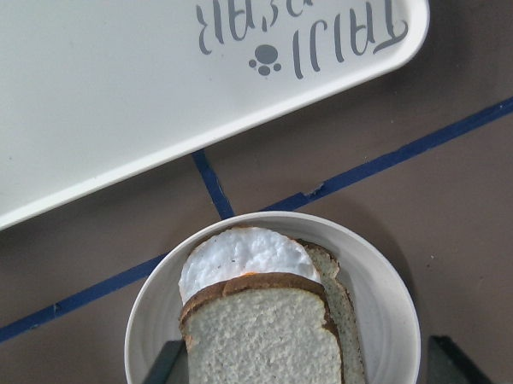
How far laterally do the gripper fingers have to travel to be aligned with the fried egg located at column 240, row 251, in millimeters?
Should be 35 mm to the left.
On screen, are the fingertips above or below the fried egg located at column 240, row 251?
In the photo, the fingertips are below the fried egg located at column 240, row 251.
